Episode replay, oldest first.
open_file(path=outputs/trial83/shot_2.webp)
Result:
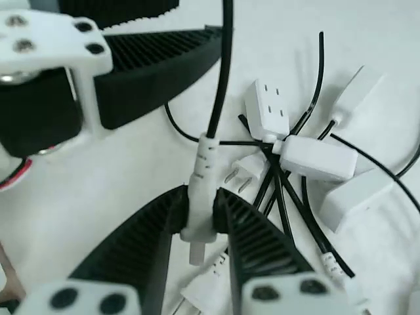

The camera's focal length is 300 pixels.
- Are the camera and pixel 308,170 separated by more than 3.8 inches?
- Yes
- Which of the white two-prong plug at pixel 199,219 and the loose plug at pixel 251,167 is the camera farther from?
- The loose plug
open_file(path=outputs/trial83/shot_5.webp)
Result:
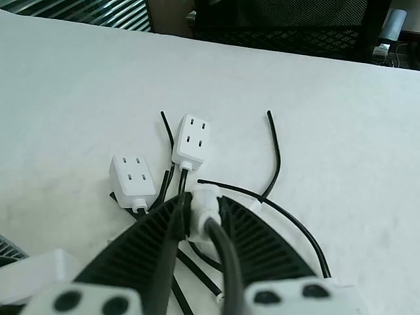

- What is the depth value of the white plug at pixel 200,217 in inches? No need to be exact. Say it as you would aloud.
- Five inches
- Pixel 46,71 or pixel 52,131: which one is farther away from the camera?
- Pixel 46,71
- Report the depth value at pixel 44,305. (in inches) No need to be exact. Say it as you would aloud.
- Three inches
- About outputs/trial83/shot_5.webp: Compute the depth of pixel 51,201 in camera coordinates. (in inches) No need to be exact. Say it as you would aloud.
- Ten inches
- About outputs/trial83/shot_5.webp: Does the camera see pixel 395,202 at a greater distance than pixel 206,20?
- No
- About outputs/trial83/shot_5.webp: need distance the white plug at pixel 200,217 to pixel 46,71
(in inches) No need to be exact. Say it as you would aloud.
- Fifteen inches
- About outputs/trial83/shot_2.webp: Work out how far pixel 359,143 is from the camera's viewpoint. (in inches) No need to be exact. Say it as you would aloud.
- Ten inches
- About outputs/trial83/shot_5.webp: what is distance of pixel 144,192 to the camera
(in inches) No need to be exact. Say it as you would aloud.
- Nine inches
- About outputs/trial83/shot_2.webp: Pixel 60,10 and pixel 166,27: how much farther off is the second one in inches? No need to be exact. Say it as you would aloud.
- Eight inches
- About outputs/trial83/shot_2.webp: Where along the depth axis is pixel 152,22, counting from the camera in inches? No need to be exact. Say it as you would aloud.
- Twelve inches
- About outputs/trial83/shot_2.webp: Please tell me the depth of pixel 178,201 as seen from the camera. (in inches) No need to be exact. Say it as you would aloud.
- Five inches
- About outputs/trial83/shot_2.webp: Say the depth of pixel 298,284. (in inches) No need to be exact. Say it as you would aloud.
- Three inches
